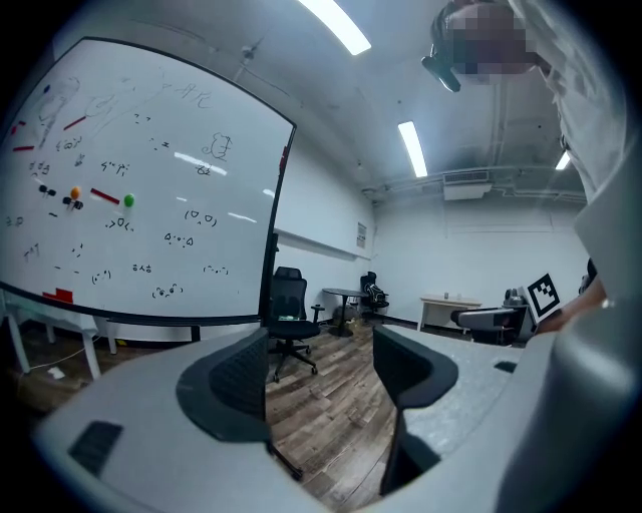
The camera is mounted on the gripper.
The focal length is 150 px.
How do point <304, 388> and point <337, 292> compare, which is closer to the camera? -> Point <304, 388>.
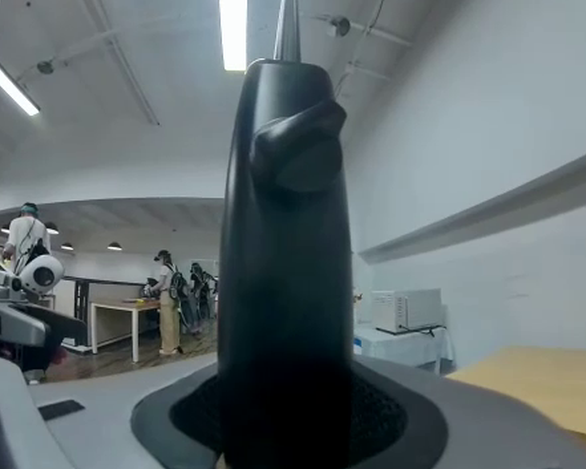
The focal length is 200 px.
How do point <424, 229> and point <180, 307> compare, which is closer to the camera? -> Point <424, 229>.
